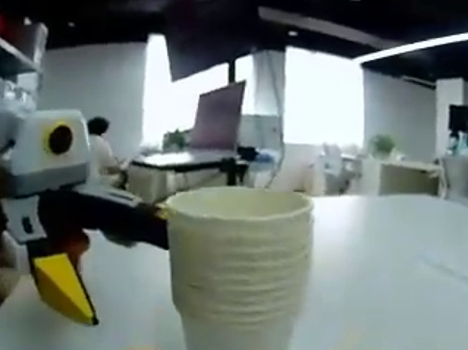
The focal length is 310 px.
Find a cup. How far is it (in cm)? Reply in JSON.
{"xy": [238, 240], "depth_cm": 12.5}
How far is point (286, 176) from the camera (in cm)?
538.0
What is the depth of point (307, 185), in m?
5.510
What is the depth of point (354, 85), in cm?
546.4
